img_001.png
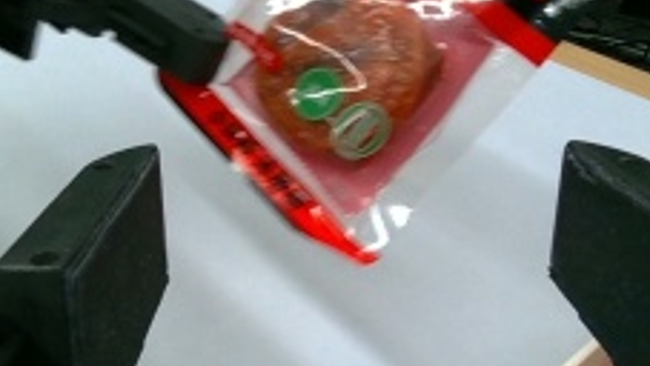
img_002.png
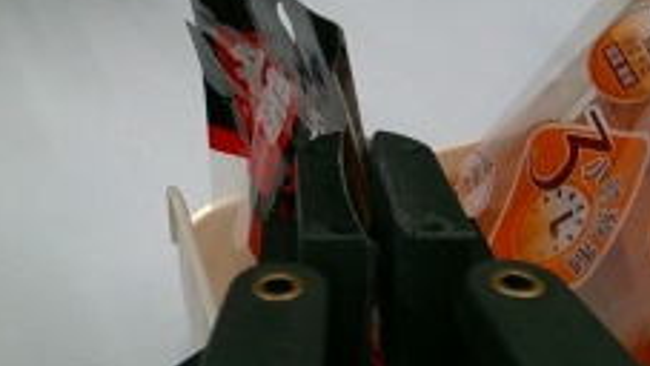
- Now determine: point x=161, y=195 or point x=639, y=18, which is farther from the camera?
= point x=161, y=195
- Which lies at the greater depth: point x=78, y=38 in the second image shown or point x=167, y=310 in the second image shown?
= point x=78, y=38 in the second image shown
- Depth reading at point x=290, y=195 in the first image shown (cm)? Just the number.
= 19.9
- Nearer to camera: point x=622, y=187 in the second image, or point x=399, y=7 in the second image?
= point x=622, y=187 in the second image
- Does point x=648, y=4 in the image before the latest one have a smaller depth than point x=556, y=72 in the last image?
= No.
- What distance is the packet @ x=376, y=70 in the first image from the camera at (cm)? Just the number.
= 19.0
